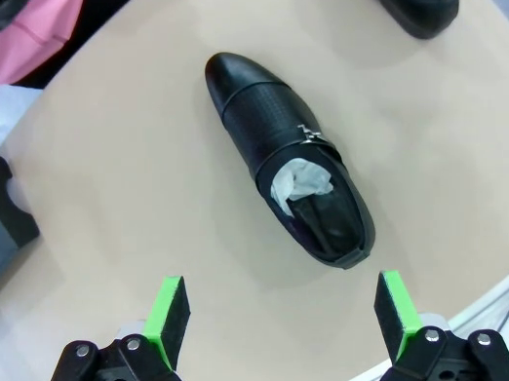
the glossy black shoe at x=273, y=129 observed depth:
331 millimetres
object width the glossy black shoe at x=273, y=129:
75 millimetres
